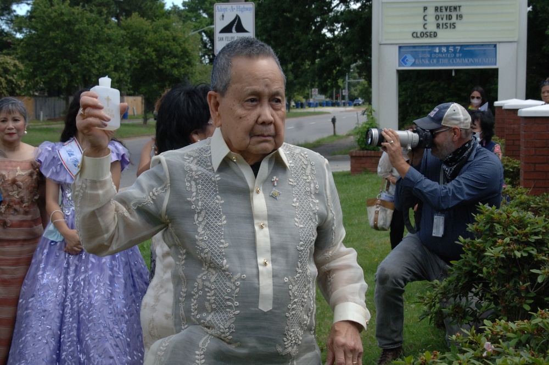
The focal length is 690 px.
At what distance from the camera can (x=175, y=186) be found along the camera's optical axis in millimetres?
2520

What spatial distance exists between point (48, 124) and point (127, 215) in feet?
129

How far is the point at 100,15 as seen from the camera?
134 ft

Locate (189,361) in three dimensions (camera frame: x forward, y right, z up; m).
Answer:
(2.43, -0.30, -0.63)

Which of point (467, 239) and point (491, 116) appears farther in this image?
point (491, 116)

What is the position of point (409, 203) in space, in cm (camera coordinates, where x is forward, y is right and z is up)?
(509, 100, -15)

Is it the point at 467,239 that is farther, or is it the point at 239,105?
the point at 467,239

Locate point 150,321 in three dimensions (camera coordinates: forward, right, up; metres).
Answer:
(3.00, -0.54, -0.61)

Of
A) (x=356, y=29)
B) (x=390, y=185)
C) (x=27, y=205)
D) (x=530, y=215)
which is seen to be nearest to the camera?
(x=530, y=215)

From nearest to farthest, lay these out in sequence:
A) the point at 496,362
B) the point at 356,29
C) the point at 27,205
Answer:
the point at 496,362 < the point at 27,205 < the point at 356,29

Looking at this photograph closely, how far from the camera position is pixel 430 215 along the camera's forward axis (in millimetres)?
4859

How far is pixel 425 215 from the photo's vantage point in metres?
4.92

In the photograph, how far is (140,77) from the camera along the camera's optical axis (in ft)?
140

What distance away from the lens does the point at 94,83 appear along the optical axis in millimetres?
33000

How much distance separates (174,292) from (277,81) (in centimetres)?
88

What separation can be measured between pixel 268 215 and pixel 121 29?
1588 inches

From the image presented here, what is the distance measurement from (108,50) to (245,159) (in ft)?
107

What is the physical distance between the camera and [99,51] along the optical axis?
106 feet

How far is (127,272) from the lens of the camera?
14.5ft

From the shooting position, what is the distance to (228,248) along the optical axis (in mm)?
2443

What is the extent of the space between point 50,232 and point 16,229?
1.15ft

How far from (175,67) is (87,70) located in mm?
10798

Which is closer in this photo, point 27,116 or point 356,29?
point 27,116
